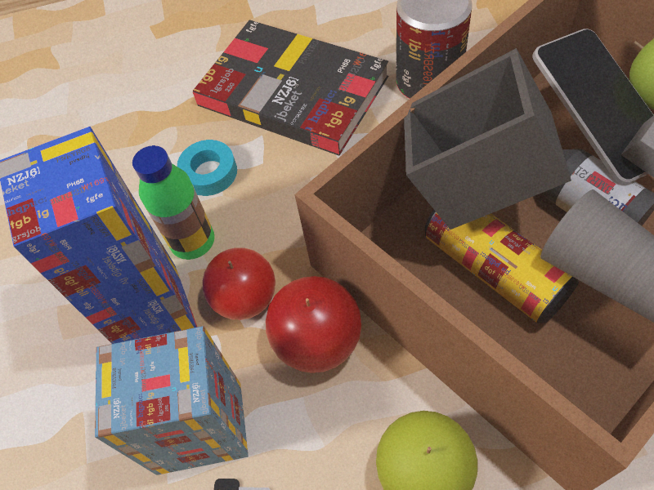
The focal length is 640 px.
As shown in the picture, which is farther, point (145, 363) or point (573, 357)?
point (573, 357)

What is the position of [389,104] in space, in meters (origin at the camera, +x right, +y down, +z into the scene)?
(0.070, -0.157, 0.710)

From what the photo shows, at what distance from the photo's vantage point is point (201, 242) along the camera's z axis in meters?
0.61

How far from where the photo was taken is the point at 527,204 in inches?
24.58

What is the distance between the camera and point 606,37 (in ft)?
2.19

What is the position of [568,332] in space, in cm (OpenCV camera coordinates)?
(21.1, 7.7, 55.4)

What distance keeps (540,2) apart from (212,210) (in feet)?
1.24

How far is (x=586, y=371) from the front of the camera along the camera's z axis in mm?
536

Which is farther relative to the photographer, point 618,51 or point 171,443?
point 618,51

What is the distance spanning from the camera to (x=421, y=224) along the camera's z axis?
624 mm

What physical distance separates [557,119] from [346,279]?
0.30 meters

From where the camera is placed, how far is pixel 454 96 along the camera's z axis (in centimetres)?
53.5

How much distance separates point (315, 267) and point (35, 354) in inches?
10.75

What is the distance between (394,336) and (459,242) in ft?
0.33

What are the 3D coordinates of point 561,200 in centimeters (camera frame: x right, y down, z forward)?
(21.7, -4.1, 58.9)

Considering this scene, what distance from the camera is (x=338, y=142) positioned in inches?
26.08

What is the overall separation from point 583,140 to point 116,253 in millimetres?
478

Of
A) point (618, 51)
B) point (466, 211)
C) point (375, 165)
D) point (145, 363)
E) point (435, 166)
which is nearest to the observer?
point (145, 363)

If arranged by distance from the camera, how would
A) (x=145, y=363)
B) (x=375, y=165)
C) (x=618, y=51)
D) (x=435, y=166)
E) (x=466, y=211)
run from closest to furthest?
(x=145, y=363) < (x=435, y=166) < (x=466, y=211) < (x=375, y=165) < (x=618, y=51)

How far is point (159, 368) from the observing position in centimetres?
43.5

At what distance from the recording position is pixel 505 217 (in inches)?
24.37

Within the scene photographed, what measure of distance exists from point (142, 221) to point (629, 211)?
414mm

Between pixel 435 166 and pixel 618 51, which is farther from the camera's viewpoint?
pixel 618 51
